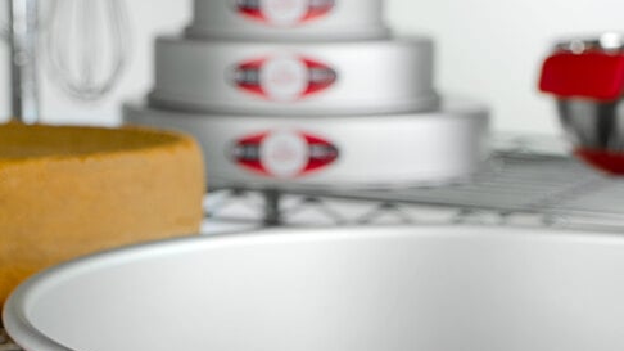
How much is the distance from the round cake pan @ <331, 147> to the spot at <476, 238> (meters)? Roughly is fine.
approx. 0.6 metres

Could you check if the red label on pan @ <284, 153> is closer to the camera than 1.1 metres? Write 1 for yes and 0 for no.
0

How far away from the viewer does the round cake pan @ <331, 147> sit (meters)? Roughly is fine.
approx. 1.8 metres

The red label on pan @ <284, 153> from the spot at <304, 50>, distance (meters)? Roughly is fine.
approx. 0.1 metres

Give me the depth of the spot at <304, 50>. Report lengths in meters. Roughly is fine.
approx. 1.8 metres

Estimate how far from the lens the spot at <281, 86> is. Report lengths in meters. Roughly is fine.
approx. 1.8 metres

